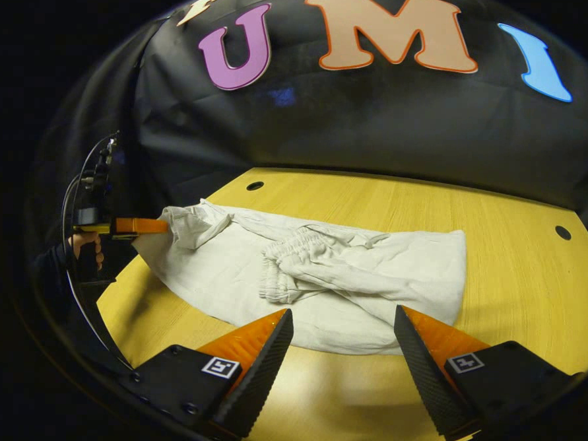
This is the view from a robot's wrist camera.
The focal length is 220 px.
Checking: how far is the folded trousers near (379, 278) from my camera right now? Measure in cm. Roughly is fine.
It's 21 centimeters away.
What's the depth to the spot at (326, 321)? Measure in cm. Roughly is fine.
Roughly 25 centimeters from the viewpoint.
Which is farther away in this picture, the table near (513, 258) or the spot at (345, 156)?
That's the spot at (345, 156).
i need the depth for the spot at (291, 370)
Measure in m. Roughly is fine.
0.20 meters from the camera.
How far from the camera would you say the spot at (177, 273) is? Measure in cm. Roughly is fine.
40 centimeters, roughly.
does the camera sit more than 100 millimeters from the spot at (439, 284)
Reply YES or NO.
YES
